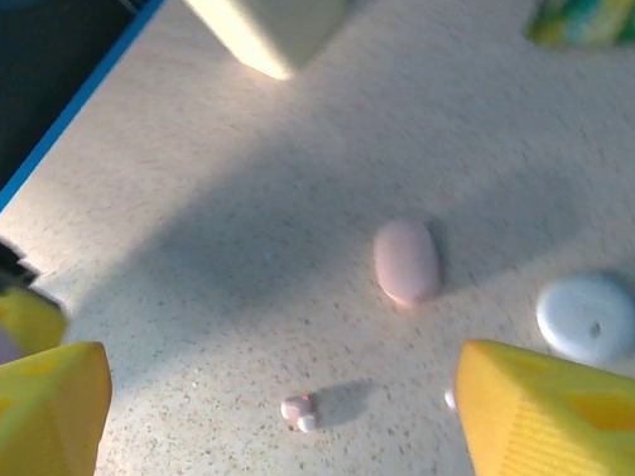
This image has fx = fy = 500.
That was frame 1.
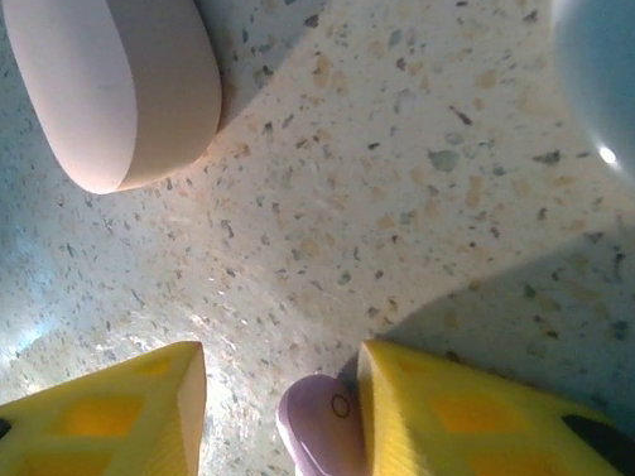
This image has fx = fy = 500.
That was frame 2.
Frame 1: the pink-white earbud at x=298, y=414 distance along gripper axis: 16.0 centimeters
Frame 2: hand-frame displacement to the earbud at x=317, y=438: Right 0.7 centimeters, down 1.1 centimeters, back 0.7 centimeters
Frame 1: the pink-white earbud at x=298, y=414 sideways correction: Right 1.4 centimeters
